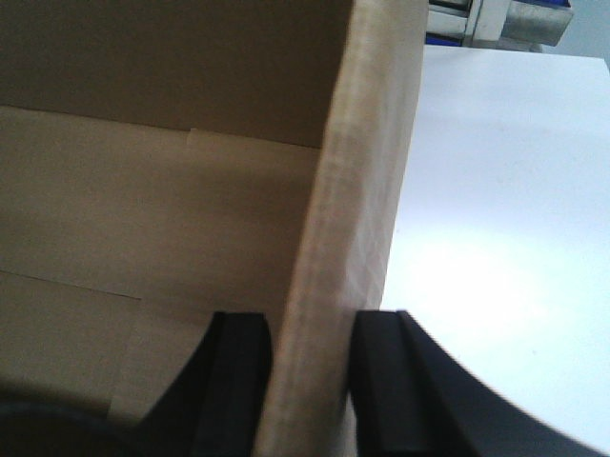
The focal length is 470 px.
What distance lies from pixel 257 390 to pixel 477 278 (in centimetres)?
47.0

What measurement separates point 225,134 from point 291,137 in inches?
2.18

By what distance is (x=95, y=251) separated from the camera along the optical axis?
13.66 inches

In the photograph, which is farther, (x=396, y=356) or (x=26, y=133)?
(x=26, y=133)

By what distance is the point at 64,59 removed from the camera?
29.6 centimetres

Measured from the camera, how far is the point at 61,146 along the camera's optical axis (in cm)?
38.1

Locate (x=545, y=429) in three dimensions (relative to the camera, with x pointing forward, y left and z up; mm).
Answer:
(66, -33, -30)

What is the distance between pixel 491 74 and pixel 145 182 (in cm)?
51.7

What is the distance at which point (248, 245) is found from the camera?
343 millimetres

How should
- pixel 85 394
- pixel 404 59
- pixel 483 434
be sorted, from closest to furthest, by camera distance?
pixel 483 434 → pixel 404 59 → pixel 85 394

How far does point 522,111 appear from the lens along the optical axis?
63.7cm

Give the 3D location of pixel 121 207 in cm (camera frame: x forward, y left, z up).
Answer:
(35.7, 13.7, 0.4)

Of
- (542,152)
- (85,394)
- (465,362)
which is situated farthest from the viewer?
(542,152)

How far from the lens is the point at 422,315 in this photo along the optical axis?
48.9 cm

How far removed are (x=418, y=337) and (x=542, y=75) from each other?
67.7 cm

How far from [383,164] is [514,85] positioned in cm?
61.6

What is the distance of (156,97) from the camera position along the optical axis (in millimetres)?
316

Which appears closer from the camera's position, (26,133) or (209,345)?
(209,345)

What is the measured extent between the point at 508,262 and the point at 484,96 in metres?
0.25

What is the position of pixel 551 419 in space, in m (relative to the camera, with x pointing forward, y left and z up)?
(0.432, -0.225, -0.189)

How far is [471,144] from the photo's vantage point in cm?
61.5

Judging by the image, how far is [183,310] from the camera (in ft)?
1.07

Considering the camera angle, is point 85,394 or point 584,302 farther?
point 584,302
